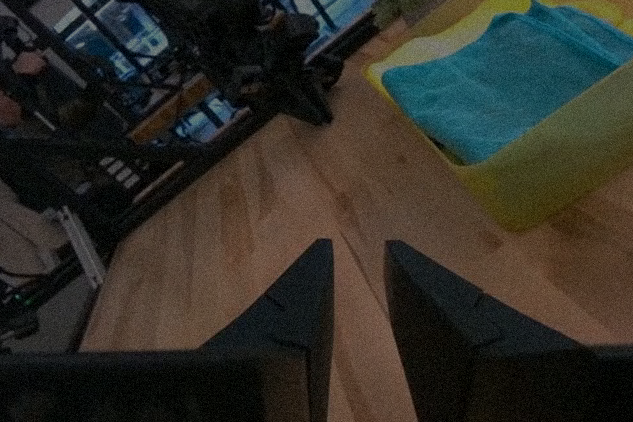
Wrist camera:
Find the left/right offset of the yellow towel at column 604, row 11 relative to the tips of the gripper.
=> 19.7 cm right
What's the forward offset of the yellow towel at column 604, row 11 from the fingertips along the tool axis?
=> 24.9 cm
